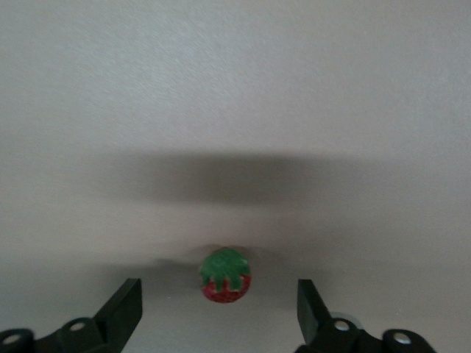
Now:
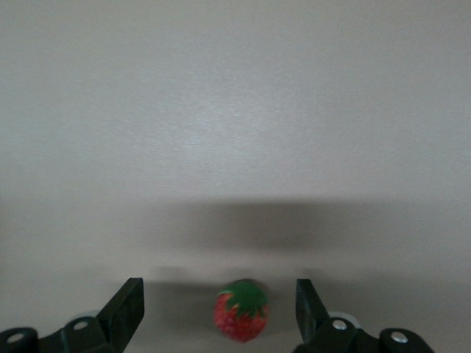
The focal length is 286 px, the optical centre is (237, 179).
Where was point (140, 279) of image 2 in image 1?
on the gripper
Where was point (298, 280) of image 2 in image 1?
on the gripper
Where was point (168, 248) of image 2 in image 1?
[13, 108]
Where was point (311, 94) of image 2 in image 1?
out of view
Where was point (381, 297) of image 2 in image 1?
[250, 177]
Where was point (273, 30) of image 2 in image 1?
out of view
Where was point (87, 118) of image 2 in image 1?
out of view
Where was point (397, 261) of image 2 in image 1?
[269, 140]
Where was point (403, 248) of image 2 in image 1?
[276, 127]
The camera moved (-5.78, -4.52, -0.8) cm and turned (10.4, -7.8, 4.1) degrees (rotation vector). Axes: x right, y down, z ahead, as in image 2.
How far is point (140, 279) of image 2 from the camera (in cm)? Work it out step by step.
In image 1: it moves with the camera, so can't triangulate
Depth by eye ≈ 15.1 cm
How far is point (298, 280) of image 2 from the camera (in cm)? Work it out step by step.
In image 1: it moves with the camera, so can't triangulate
Depth by eye ≈ 14.6 cm
